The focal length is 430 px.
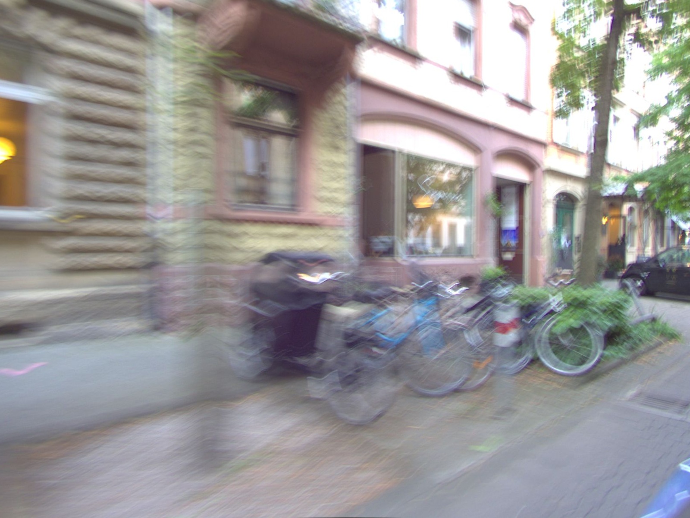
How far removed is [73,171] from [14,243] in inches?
41.4

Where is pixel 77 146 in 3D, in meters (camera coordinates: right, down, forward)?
(-3.35, -1.36, 5.39)

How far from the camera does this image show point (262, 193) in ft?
23.9

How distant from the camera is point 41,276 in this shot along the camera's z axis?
17.2 feet

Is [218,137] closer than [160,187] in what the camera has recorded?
Yes

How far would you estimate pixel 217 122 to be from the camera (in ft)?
9.33

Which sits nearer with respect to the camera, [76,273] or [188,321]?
[76,273]

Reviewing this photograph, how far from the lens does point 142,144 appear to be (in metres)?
5.89

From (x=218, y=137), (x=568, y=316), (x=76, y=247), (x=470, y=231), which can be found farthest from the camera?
(x=470, y=231)

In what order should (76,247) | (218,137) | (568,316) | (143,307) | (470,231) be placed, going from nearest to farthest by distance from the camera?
(218,137), (568,316), (76,247), (143,307), (470,231)

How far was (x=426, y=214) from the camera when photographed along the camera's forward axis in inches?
514

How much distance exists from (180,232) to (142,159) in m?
1.06

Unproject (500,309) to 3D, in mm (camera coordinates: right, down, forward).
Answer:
(1887, 585, 5174)

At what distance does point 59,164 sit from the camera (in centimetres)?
526

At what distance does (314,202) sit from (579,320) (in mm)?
4525

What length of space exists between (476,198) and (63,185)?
9.26 meters

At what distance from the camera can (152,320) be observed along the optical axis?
605cm

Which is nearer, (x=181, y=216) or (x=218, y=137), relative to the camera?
(x=218, y=137)

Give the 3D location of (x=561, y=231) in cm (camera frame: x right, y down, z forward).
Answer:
(733, -91, 1438)

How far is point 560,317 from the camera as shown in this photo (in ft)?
16.6

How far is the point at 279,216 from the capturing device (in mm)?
7133

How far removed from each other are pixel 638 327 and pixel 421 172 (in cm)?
794

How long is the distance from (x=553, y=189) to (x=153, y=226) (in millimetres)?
12467
